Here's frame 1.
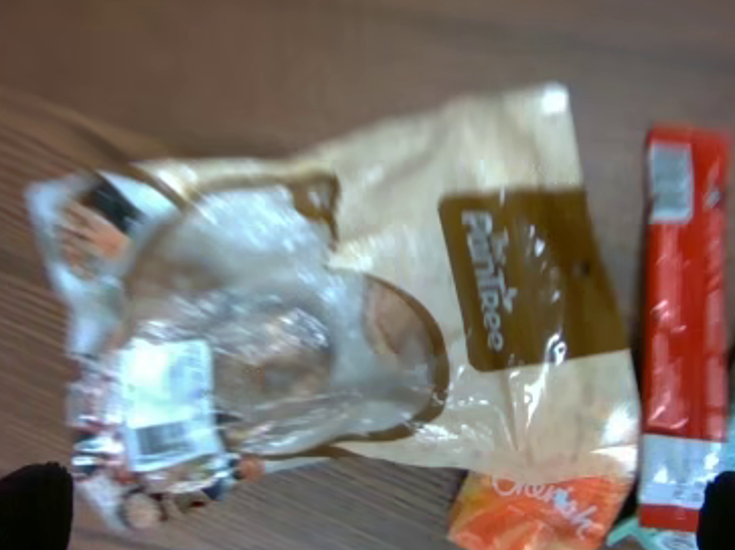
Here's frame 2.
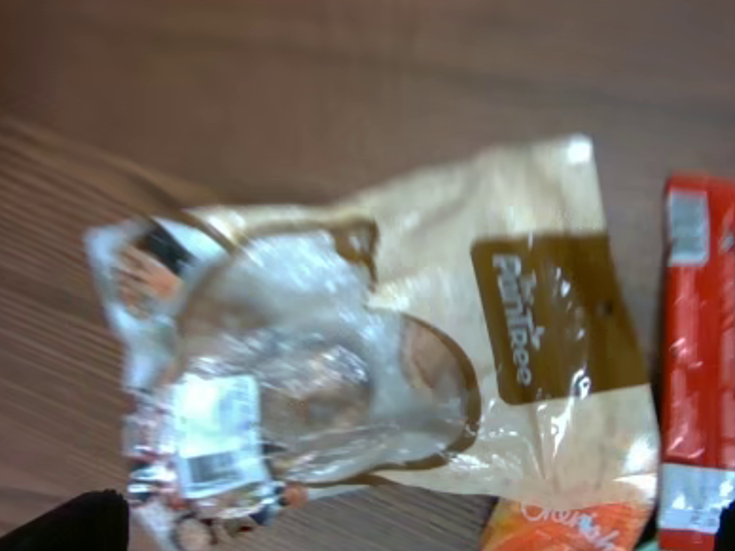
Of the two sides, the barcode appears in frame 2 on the right.
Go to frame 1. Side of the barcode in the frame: right.
